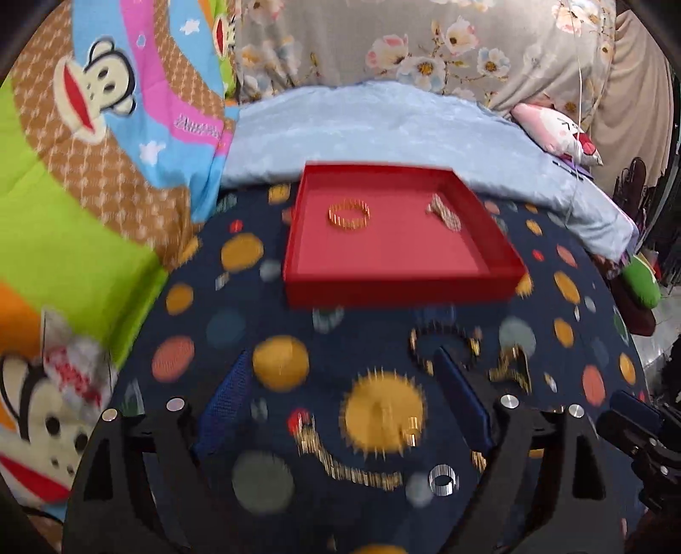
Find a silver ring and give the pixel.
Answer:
(443, 479)

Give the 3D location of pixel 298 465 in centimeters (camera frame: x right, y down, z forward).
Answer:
(-3.1, 13.6, 15.1)

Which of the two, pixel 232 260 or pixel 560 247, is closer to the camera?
pixel 232 260

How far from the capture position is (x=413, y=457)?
0.509ft

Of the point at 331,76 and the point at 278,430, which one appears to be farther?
the point at 331,76

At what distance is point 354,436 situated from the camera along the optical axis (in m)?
0.17

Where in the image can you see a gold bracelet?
[350, 215]

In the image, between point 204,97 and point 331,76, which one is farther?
point 331,76

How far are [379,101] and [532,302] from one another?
35.24 inches

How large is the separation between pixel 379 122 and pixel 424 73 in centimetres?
57.7

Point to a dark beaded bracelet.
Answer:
(443, 345)

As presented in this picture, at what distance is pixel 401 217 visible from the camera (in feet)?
1.16

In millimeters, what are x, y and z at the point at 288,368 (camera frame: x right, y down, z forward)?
(-43, 75, 202)

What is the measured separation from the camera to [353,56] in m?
0.79

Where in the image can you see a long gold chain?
(355, 476)

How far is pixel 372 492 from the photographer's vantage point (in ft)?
0.45

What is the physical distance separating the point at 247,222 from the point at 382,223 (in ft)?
0.61

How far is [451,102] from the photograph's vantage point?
2.851 feet

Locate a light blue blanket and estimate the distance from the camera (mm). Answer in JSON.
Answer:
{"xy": [383, 127], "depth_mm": 569}

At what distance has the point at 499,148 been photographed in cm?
57.6

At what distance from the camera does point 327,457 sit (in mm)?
156

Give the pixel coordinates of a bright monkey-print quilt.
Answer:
[84,191]

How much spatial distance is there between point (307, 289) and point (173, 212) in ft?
0.82
